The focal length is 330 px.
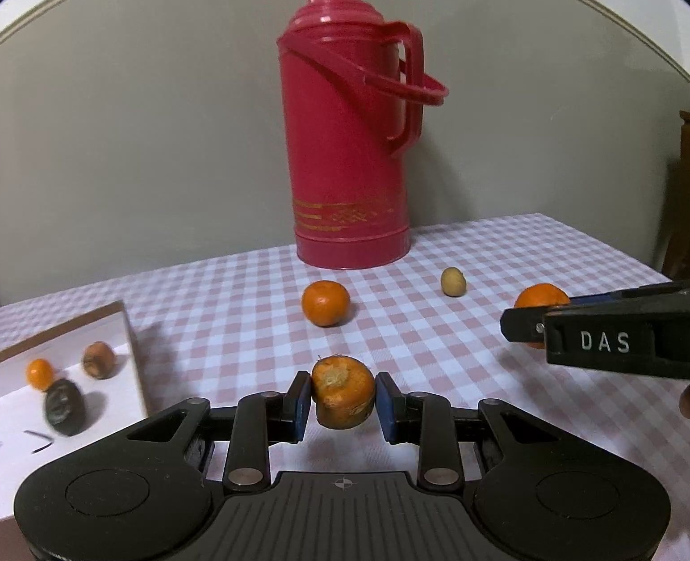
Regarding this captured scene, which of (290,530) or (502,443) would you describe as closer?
(290,530)

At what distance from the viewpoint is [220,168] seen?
1.483 ft

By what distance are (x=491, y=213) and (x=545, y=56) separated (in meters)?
0.358

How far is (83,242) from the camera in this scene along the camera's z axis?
43.6 centimetres

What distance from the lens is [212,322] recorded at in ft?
1.004

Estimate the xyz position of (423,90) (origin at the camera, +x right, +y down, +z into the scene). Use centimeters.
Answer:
(7.6, -18.7, 28.3)

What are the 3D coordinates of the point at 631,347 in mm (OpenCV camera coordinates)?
(103, 22, 85)

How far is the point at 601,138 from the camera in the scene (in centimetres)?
55.0

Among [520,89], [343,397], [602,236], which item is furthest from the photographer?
[602,236]

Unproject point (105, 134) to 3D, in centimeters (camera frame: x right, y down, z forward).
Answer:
(-36.7, -23.1, 38.1)

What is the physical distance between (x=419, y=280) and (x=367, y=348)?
0.130m

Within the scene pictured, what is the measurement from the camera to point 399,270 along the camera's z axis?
382 millimetres

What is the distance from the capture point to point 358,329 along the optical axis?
281 mm

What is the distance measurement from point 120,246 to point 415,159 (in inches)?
19.65

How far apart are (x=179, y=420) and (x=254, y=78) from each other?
1.550ft

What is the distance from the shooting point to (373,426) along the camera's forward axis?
18.5 cm

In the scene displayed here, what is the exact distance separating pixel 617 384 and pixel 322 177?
0.345 metres

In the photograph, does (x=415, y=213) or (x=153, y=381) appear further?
(x=415, y=213)

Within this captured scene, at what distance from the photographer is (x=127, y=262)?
0.470 metres

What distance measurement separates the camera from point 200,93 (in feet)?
1.306

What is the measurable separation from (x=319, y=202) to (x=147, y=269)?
327 millimetres

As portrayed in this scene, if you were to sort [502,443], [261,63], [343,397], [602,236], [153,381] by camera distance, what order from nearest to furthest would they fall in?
[502,443]
[343,397]
[153,381]
[261,63]
[602,236]

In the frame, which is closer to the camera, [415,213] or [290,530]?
[290,530]
